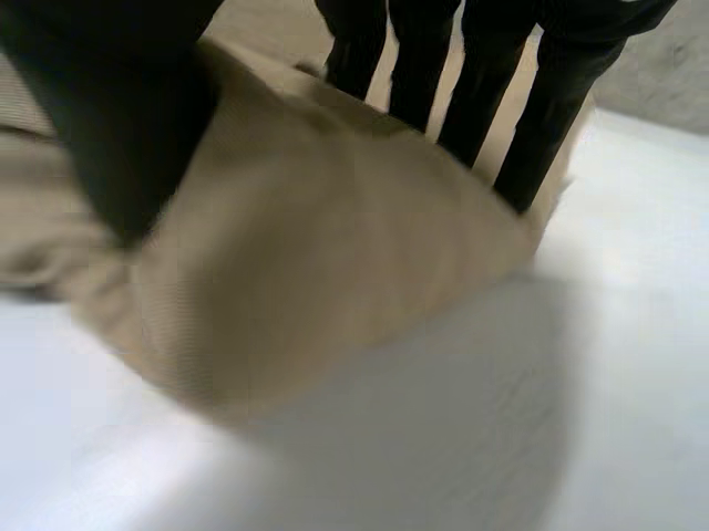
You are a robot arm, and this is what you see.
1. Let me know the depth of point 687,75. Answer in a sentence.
Looking through the camera, point 687,75 is about 488mm away.
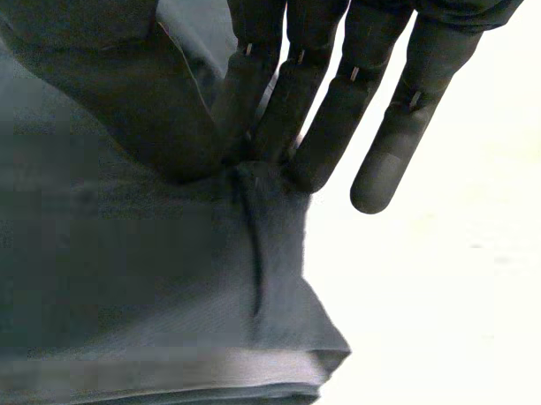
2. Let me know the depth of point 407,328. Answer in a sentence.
Looking through the camera, point 407,328 is about 500mm away.
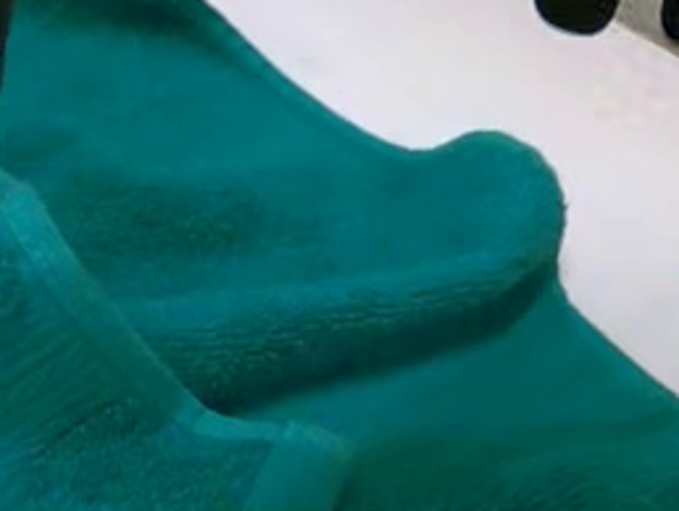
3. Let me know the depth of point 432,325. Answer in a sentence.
Looking through the camera, point 432,325 is about 314mm away.
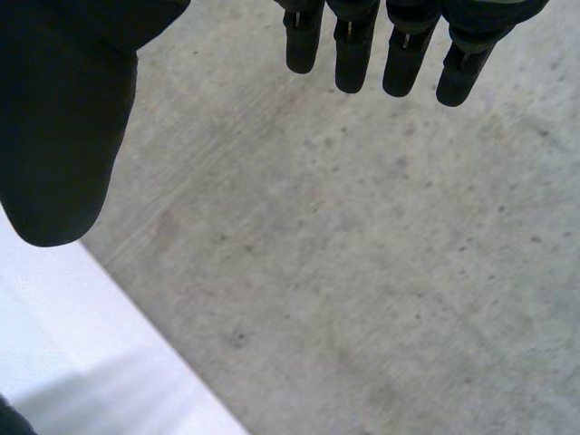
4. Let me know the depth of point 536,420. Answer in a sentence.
Looking through the camera, point 536,420 is about 437mm away.
